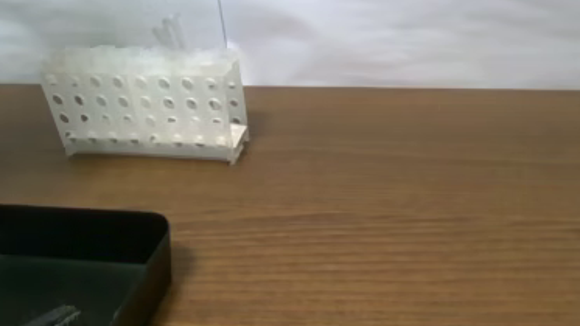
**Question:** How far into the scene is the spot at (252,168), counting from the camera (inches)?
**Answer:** 19.0 in

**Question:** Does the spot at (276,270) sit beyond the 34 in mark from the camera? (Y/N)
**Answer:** N

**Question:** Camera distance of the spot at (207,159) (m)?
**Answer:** 0.502 m

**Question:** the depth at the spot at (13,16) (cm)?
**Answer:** 66.7 cm

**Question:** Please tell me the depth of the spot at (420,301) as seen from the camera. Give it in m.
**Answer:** 0.322 m

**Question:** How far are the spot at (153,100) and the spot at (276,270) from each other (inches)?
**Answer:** 8.2 in

